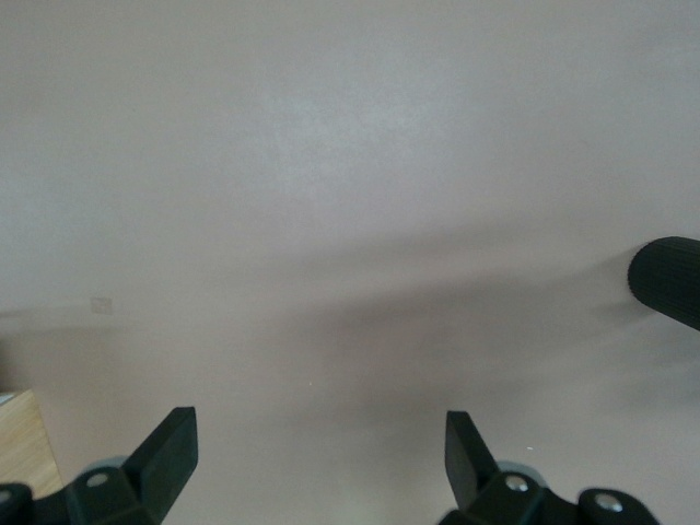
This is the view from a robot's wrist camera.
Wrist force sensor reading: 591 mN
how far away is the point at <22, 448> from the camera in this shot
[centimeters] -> 59.2 cm
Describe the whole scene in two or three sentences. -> A smooth, pale surface fills most of the view, with soft shadows falling across it. Two black gripper fingers reach in from the bottom edge, and a dark, rounded object pokes in from the right. Part of a light wooden object is visible at the lower left.
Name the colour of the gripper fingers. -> The gripper fingers are black.
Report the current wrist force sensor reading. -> 591 mN
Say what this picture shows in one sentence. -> It shows a mostly bare, pale surface seen past a robot gripper, with a dark rounded object and a piece of light wood at the edges.
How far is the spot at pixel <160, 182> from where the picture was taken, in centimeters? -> 54.4 cm
